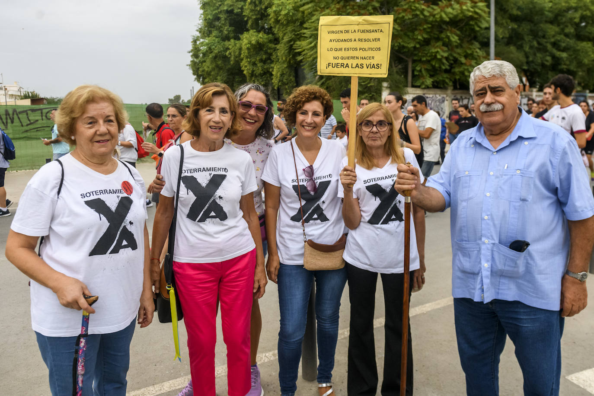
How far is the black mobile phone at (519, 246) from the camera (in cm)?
216.6
